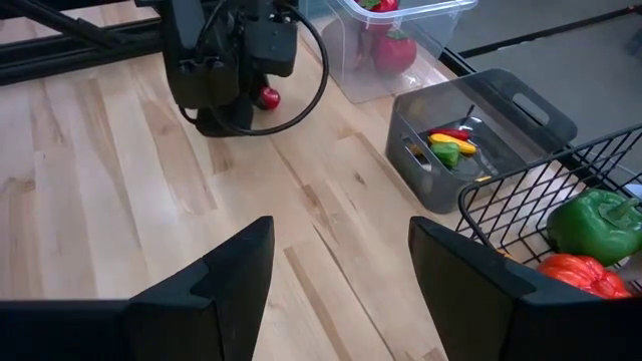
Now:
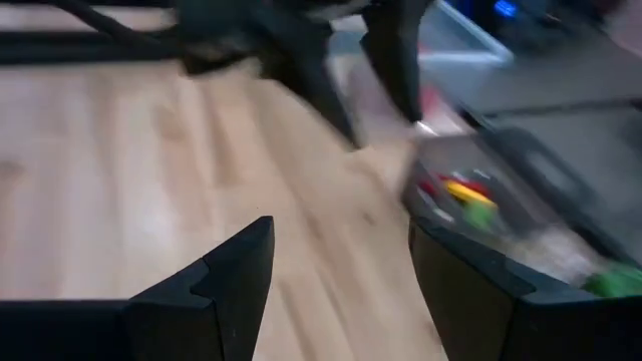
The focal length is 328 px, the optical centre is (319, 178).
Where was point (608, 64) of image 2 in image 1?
out of view
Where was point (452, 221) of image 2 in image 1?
[438, 173]
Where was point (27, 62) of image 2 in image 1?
[12, 77]
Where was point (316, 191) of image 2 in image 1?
[308, 161]
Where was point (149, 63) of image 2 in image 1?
[129, 58]
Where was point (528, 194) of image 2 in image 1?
[513, 133]
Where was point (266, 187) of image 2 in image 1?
[261, 164]
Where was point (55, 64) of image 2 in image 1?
[39, 74]
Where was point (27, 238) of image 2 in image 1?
[55, 244]
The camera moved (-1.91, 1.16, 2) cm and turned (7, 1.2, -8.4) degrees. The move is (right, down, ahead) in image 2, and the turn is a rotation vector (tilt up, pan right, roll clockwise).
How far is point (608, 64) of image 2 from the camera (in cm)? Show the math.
In image 1: out of view, so can't triangulate
Depth by eye ≈ 233.1 cm
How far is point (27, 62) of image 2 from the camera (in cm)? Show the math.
In image 1: (12, 77)
Lens distortion: small
Corrected for the turn = (12, 77) rotated by (-7, -1.2, 8.4) degrees = (26, 75)
Parallax in y = 75 - 62 = 13 px
Pixels from centre = 75 - 178 = -103 px
Depth = (focal length * move down - pixels from centre * move ahead) / parallax = (328 * 1.16 - (-103) * 2) / 13 = (380.48 - (-206)) / 13 = 586.48 / 13 = 45.1 cm
